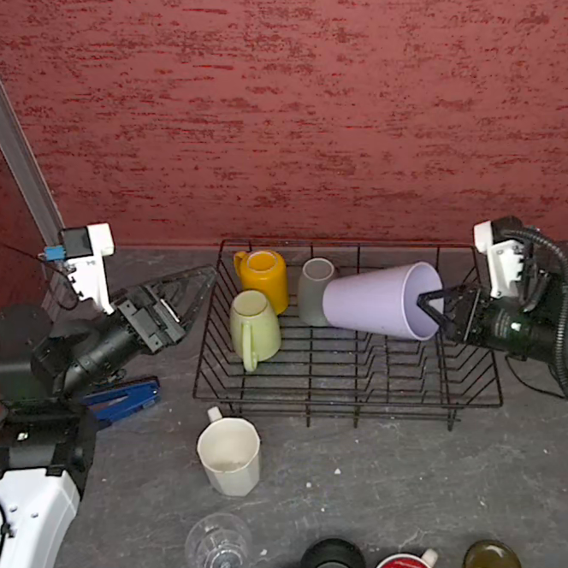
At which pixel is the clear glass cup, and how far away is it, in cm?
(218, 543), 86.2 cm
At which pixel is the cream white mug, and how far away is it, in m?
(228, 448), 0.902 m
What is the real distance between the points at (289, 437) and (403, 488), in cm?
19.4
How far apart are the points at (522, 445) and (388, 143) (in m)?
0.55
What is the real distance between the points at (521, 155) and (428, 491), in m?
0.60
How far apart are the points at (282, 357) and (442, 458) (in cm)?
31.2
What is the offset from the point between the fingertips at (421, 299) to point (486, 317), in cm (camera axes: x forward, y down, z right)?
-8.8, 2.1, 5.7
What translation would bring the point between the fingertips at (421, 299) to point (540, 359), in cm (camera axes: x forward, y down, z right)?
-11.9, 6.3, 10.4
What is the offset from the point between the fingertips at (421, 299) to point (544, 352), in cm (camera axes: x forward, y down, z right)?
-13.0, 5.4, 10.4
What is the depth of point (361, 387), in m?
1.02
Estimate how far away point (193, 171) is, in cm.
112.3
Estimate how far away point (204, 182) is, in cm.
114.5
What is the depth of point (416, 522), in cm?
89.5
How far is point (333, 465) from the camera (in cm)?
94.7
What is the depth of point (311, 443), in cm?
97.5
